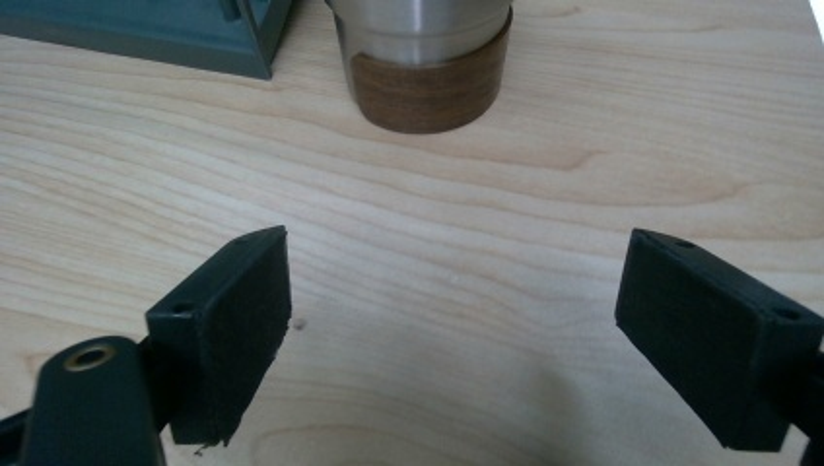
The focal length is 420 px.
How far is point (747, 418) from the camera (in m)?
0.062
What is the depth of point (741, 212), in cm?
14.4
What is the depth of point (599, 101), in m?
0.175
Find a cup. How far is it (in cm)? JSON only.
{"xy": [422, 45], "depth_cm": 13.5}
